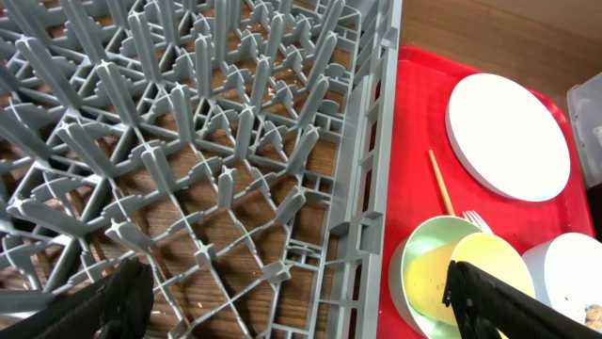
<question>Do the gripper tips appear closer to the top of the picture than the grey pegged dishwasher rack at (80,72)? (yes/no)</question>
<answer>No.</answer>
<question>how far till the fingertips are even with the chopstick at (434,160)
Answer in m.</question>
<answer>0.260 m.</answer>
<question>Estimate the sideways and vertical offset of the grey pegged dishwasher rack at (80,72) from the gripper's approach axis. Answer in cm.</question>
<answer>20.8 cm left / 3.0 cm up.</answer>
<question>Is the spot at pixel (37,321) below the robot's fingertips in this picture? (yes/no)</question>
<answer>Yes.</answer>
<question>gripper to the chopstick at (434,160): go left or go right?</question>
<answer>Right.</answer>
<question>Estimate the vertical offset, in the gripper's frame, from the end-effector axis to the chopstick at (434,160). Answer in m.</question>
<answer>0.077 m down.</answer>
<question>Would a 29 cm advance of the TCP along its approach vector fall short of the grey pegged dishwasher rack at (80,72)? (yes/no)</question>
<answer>No.</answer>
